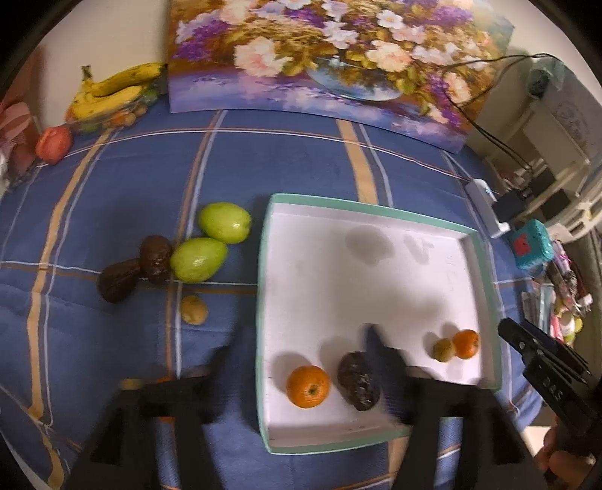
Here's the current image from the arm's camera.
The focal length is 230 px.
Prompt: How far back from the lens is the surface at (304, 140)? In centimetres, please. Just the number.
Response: 29.3

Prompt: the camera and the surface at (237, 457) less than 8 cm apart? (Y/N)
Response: N

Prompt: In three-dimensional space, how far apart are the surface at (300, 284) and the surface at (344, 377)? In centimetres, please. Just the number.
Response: 9.3

